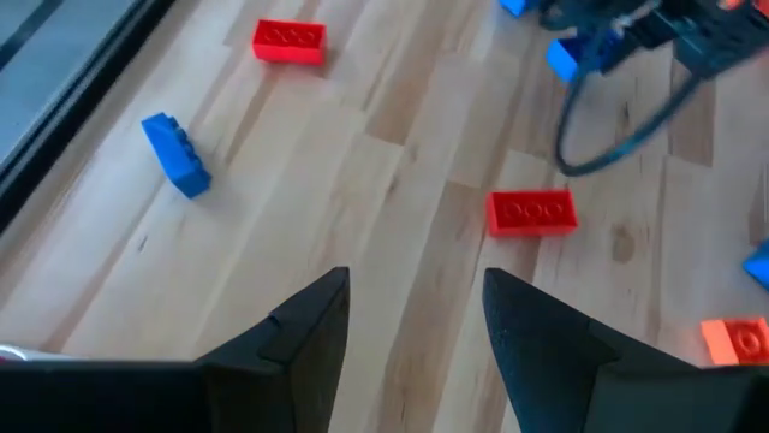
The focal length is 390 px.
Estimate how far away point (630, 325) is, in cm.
29.3
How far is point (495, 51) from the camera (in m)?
0.383
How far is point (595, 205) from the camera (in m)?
0.327
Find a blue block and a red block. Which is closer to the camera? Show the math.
Blue block: pixel (188, 175), depth ~ 29.5 cm
Red block: pixel (290, 41), depth ~ 35.6 cm
Compare the depths: 29.5 < 35.6
Closer: blue block
